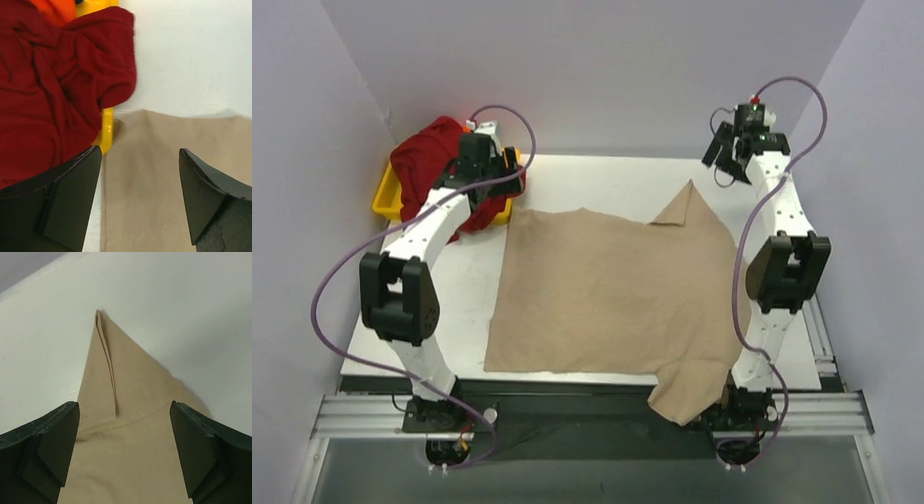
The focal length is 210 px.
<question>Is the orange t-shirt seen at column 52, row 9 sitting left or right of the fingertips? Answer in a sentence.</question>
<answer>In this image, the orange t-shirt seen at column 52, row 9 sits on the gripper's left.</answer>
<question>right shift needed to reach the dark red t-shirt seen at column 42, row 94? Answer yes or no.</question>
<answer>no</answer>
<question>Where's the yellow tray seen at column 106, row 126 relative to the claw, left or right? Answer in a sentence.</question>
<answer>The side of the gripper that the yellow tray seen at column 106, row 126 is on is the left.</answer>
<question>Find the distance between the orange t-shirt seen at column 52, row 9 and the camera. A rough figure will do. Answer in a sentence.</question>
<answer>In camera coordinates, the orange t-shirt seen at column 52, row 9 has a depth of 247 millimeters.</answer>
